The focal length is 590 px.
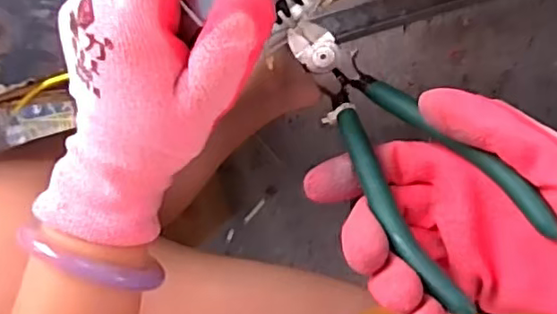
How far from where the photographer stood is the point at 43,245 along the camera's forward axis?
28.5cm

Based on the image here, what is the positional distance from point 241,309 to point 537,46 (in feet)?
1.97

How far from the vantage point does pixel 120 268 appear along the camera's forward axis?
0.962 ft

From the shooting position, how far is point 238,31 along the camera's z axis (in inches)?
8.69

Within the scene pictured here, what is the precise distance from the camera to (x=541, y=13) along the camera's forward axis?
785mm

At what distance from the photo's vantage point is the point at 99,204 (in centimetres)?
27.7

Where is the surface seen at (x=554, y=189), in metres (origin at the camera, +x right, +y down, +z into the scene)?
(0.108, 0.013, 0.221)

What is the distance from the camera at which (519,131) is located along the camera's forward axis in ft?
0.73

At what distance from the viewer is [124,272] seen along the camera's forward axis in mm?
294

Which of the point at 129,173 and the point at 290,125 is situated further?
the point at 290,125

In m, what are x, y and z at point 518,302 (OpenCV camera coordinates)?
(0.105, 0.064, 0.253)

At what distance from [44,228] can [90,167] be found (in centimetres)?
4.0

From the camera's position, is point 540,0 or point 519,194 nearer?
point 519,194

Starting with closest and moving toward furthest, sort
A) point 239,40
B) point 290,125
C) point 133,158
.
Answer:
point 239,40, point 133,158, point 290,125

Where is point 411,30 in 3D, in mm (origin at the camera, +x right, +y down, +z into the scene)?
(191, -182, 827)

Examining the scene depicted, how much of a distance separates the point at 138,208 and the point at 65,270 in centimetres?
4.3

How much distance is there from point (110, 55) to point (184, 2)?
35 mm

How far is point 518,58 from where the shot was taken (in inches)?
31.53

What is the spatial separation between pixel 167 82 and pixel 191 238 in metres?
0.70

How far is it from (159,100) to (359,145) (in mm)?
85

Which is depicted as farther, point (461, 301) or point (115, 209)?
point (115, 209)

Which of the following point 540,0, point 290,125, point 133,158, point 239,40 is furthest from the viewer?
point 290,125

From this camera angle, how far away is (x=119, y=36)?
0.23 metres
